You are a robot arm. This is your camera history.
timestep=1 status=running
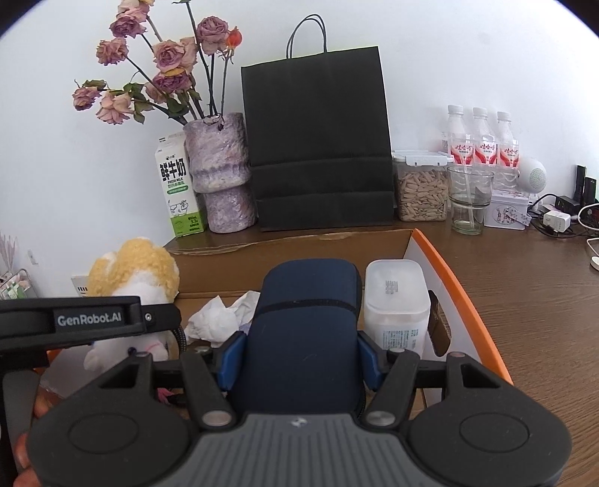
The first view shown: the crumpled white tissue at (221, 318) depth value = 25.7 cm
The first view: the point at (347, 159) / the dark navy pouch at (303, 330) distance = 39.3 cm
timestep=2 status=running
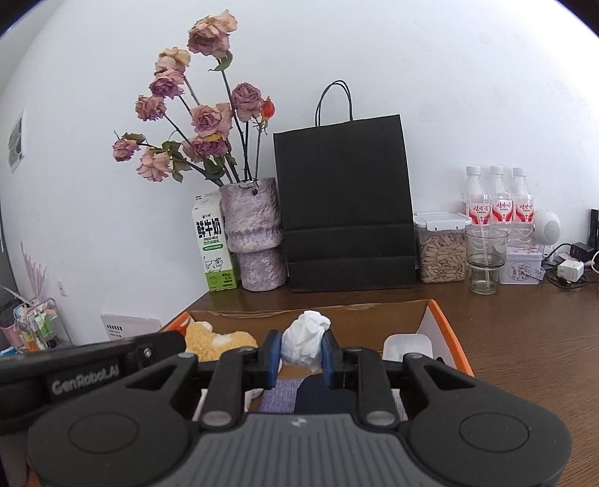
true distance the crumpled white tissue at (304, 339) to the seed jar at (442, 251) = 44.4 cm
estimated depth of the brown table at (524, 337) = 27.9 cm
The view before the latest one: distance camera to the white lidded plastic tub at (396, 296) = 16.3 cm
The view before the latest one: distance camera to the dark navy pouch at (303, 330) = 12.7 cm
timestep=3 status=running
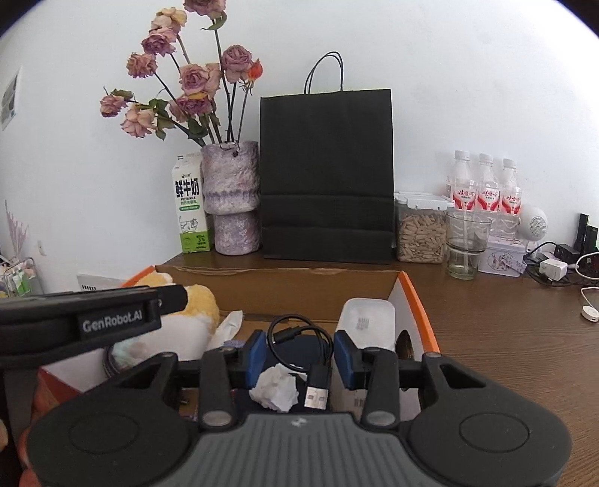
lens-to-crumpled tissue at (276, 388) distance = 15.8 cm
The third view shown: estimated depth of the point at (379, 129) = 41.8 cm
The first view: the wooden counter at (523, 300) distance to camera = 24.4 cm
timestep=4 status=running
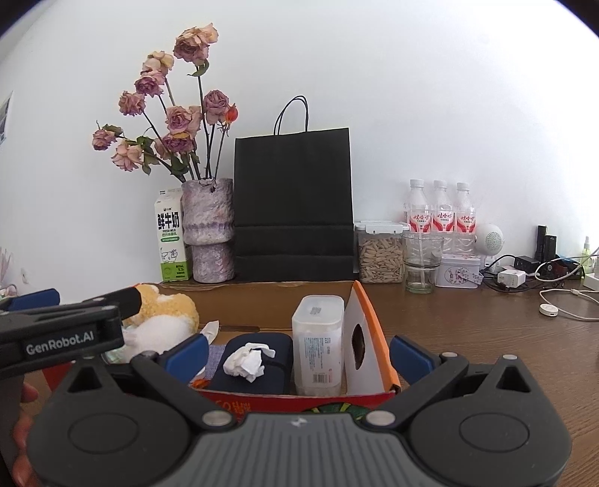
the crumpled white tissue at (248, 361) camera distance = 19.5 cm
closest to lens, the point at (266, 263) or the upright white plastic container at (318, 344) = the upright white plastic container at (318, 344)
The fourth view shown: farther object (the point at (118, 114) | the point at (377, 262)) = the point at (118, 114)
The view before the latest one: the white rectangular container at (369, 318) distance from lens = 19.5 cm
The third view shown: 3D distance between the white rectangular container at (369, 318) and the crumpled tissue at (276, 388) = 8.3 cm
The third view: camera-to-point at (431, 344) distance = 17.5 cm
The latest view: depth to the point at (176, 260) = 64.3 cm
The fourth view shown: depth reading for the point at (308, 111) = 57.5 cm
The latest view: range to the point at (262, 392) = 19.5 cm
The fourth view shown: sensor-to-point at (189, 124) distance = 46.2 cm
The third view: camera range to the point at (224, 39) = 49.2 cm
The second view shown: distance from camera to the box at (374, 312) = 31.7 cm
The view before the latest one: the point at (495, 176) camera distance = 45.9 cm
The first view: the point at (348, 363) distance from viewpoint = 11.3 cm
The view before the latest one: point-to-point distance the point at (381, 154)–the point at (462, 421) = 46.1 cm
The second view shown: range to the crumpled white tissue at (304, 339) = 12.4 cm
